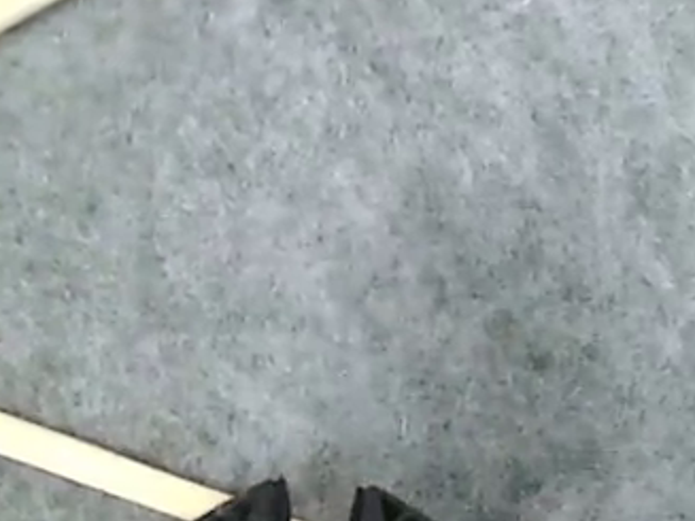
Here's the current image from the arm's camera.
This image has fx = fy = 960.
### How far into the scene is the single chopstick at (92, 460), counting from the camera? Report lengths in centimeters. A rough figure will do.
Estimated at 14 cm.

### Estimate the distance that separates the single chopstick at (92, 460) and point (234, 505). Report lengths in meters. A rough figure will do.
0.03 m

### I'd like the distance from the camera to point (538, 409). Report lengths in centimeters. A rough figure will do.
Maybe 17 cm.

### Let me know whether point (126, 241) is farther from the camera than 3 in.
Yes.

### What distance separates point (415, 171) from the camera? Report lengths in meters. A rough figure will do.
Looks like 0.17 m.

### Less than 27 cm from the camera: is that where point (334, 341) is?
Yes.

